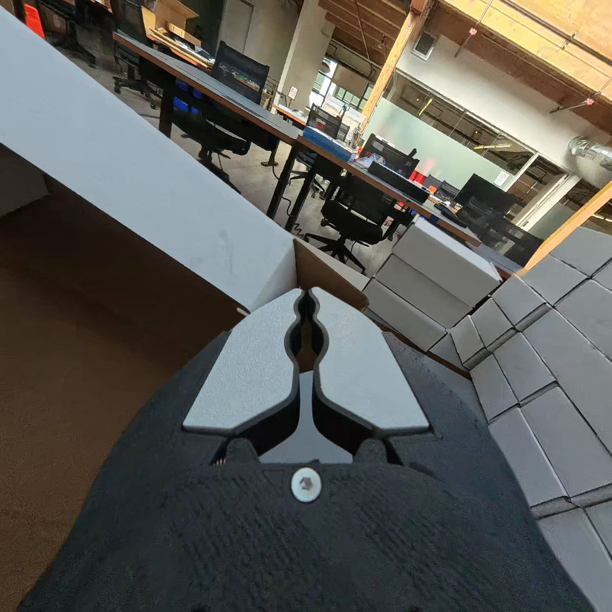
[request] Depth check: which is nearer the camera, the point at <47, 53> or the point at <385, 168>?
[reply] The point at <47, 53>.
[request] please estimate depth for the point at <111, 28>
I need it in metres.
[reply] Approx. 3.82 metres.
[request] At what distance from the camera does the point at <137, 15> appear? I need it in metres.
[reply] Approx. 2.98 metres.
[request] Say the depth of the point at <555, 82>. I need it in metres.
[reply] Approx. 4.76 metres.
